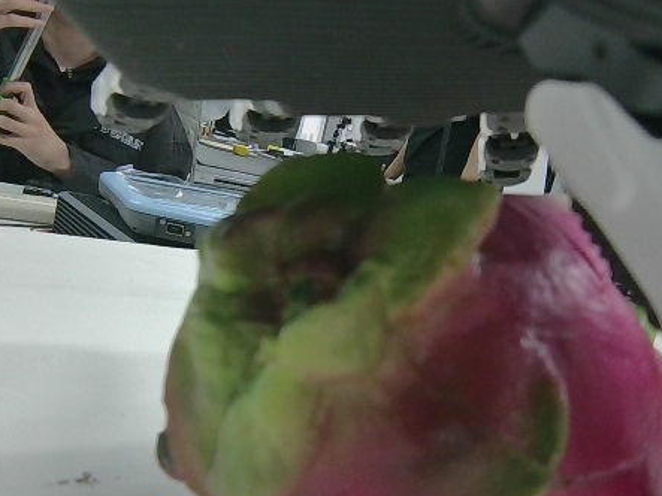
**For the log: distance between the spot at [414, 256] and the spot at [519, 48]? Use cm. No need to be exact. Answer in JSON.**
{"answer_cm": 3}

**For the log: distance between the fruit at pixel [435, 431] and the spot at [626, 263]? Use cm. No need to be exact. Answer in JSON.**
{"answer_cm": 3}

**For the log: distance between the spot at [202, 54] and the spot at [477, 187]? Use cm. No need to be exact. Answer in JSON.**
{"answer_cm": 4}

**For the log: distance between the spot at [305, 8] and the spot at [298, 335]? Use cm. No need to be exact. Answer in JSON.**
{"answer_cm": 4}

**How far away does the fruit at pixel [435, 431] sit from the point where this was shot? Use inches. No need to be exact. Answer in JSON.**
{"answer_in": 4}

